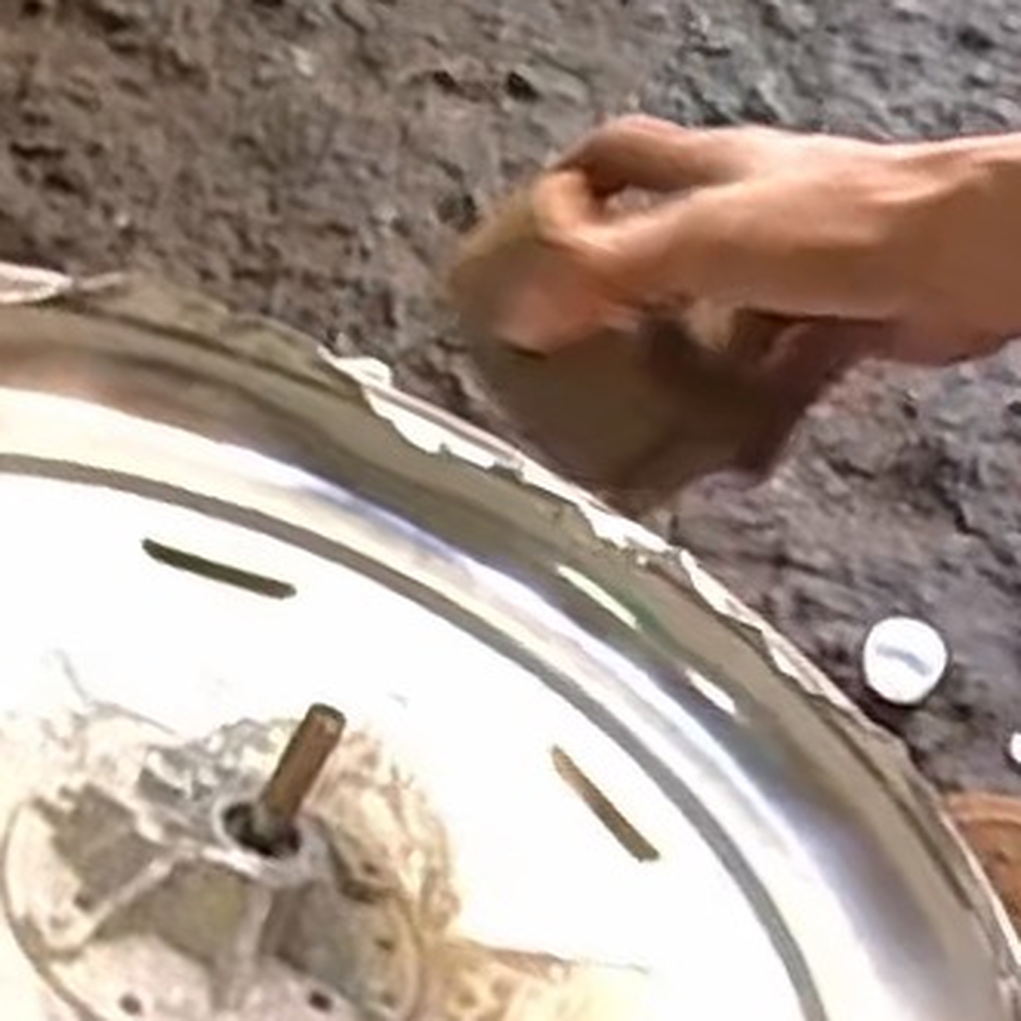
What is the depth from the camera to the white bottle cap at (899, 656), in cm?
73.5
